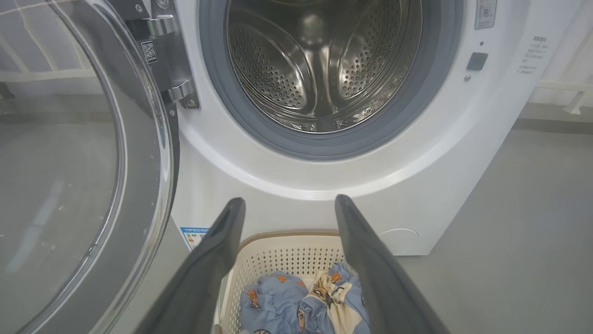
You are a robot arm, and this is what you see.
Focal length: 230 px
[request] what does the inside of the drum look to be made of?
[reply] It looks like shiny perforated metal, probably stainless steel.
[request] is the camera less than 69 centimetres away from the point at [281, 162]
Answer yes or no.
[reply] yes
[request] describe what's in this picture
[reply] A gripper's two dark fingers point toward a pale laundry basket with blue and cream clothes in it, in front of a white front-loading washing machine with its door open.
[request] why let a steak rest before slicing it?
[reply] so it keeps more of its juices
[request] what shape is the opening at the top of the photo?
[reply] It's round.
[request] I'm wondering how far the basket at [287, 252] is from the point at [327, 166]. (Unit: centimeters)
[reply] 21.4 centimetres
